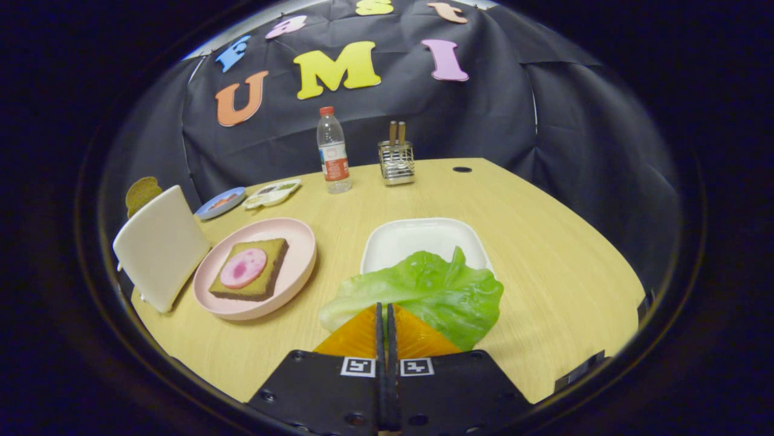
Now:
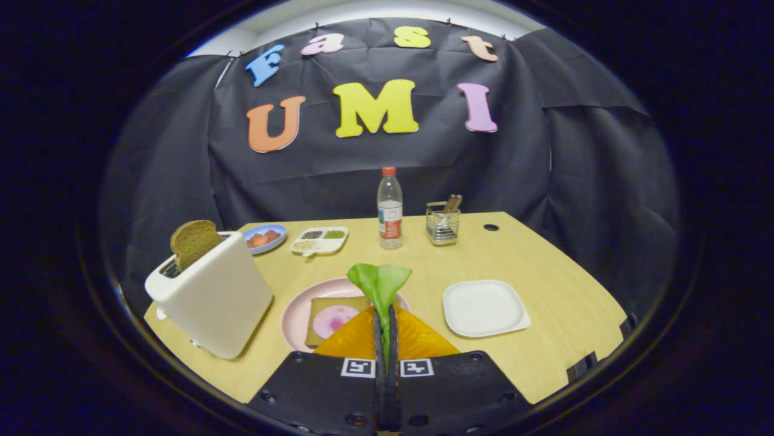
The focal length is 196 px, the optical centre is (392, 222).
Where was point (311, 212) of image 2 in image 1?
[278, 173]
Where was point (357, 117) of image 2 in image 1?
[316, 79]
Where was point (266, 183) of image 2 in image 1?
[236, 153]
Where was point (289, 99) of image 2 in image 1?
[254, 76]
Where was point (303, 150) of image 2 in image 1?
[267, 116]
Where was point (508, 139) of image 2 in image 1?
[485, 91]
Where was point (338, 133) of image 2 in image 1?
[299, 96]
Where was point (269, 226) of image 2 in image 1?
[233, 191]
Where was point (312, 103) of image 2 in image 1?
[274, 75]
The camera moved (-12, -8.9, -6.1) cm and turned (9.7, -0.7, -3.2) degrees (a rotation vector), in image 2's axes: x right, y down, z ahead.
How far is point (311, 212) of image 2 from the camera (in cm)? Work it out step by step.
Same point in image 1: (278, 173)
Lens distortion: too large to triangulate
Estimated depth: about 83.8 cm
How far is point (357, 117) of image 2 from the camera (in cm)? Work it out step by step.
Same point in image 1: (316, 79)
Lens distortion: too large to triangulate
Estimated depth: about 71.9 cm
